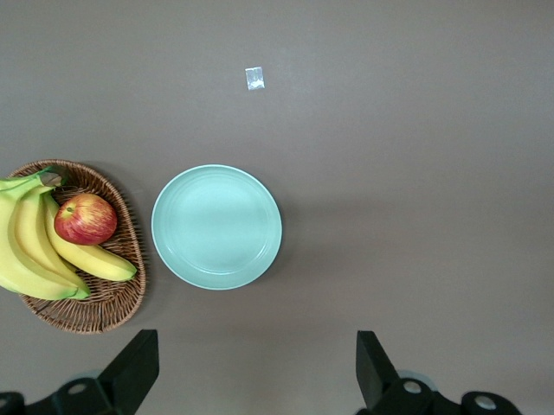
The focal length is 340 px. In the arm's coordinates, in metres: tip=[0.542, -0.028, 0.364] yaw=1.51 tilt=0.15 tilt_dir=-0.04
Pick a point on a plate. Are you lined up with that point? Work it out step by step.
Plate: pixel (216, 218)
Going straight down, the gripper lands at: (271, 197)
Error right in the image ≈ -0.087 m
Error up in the image ≈ -0.036 m
Image right, in the arm's axes = (cos(yaw), sin(yaw)) = (cos(1.51), sin(1.51)) = (0.061, 0.998)
Image up, in the arm's axes = (-sin(yaw), cos(yaw)) = (-0.998, 0.061)
Move = error right × image right + error up × image up = -0.087 × (0.061, 0.998) + (-0.036) × (-0.998, 0.061) = (0.031, -0.089) m
Goal = tip + move = (0.542, -0.028) + (0.031, -0.089) = (0.573, -0.117) m
Distance to move = √(0.031² + (-0.089)²) = 0.094 m
Lined up (within 0.02 m)? 0.094 ≥ 0.02, so no
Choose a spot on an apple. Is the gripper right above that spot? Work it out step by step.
Apple: pixel (85, 220)
Going straight down, the gripper lands at: (271, 197)
Error right in the image ≈ -0.255 m
Error up in the image ≈ -0.019 m
Image right, in the arm's axes = (cos(yaw), sin(yaw)) = (cos(1.51), sin(1.51)) = (0.061, 0.998)
Image up, in the arm's axes = (-sin(yaw), cos(yaw)) = (-0.998, 0.061)
Move = error right × image right + error up × image up = -0.255 × (0.061, 0.998) + (-0.019) × (-0.998, 0.061) = (0.003, -0.256) m
Goal = tip + move = (0.542, -0.028) + (0.003, -0.256) = (0.545, -0.284) m
Distance to move = √(0.003² + (-0.256)²) = 0.256 m
Lined up (within 0.02 m)? 0.256 ≥ 0.02, so no
